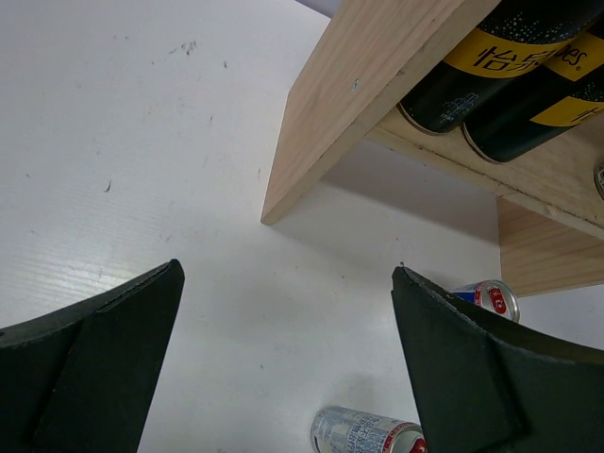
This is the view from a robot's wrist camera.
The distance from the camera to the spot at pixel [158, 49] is 44.5 centimeters.
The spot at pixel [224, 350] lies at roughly 37.1 centimeters from the camera.
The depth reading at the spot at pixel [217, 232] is 40.6 centimeters.
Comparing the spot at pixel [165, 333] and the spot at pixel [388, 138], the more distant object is the spot at pixel [388, 138].
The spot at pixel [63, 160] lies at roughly 36.5 centimeters from the camera.
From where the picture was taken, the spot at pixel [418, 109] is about 24.9 centimeters away.
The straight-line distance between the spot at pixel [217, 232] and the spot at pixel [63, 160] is 16.7 centimeters.
